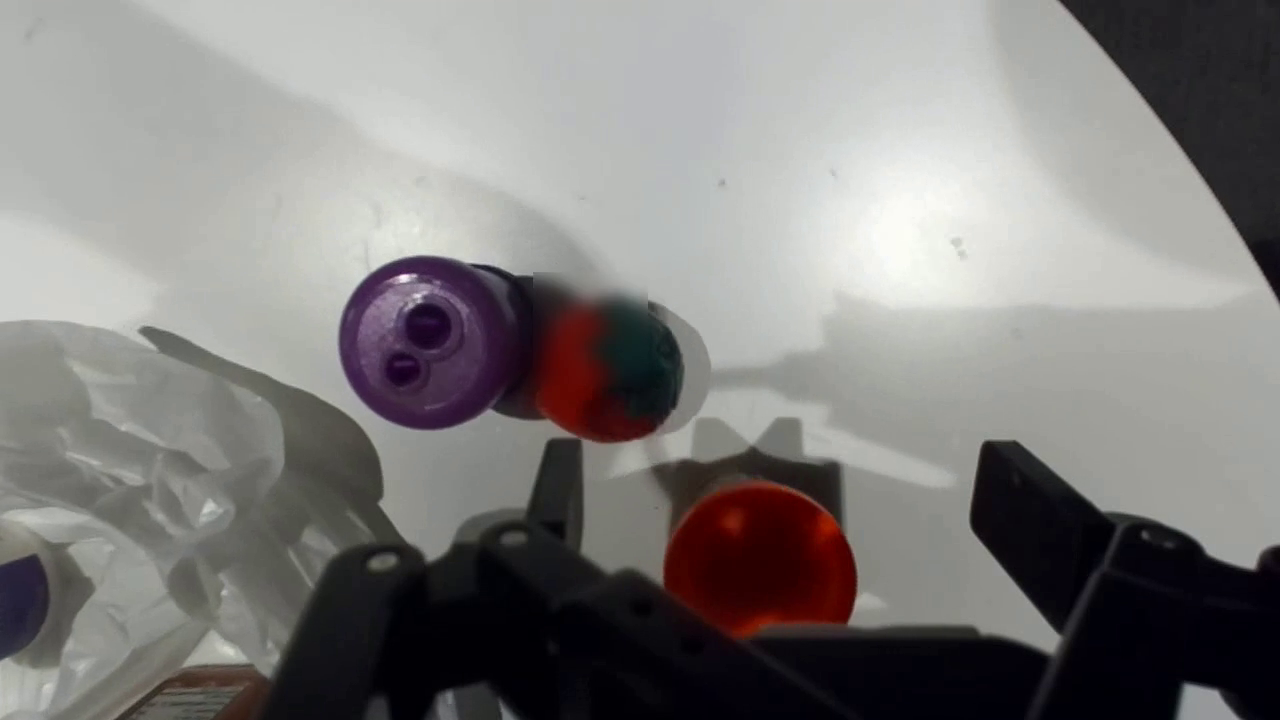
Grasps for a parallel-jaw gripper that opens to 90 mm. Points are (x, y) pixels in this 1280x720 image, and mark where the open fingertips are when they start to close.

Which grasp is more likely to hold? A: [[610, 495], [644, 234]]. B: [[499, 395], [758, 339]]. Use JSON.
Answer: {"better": "A", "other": "finger_hits_object"}

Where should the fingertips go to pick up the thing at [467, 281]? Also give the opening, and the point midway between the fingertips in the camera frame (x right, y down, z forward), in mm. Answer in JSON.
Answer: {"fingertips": [[493, 470], [533, 214]], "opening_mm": 76, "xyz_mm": [-38, -6, 213]}

